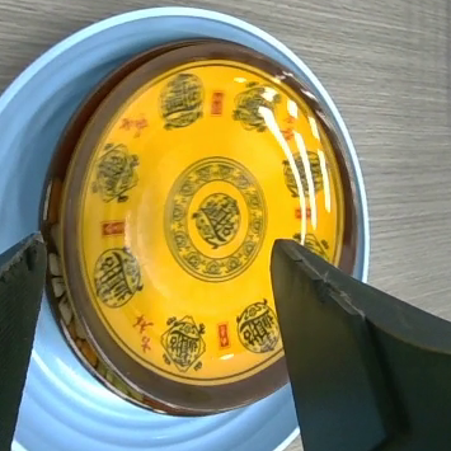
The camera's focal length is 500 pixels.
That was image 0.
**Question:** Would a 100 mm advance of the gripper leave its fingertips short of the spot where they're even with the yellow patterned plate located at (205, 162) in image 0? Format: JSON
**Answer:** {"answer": false}

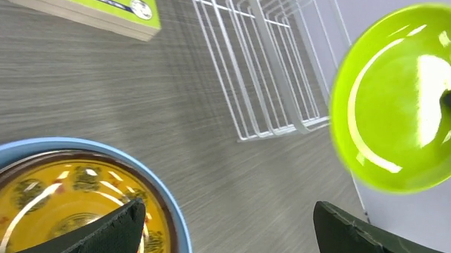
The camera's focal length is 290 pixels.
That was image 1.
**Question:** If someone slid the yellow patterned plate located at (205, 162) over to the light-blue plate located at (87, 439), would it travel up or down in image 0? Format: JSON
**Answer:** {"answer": "down"}

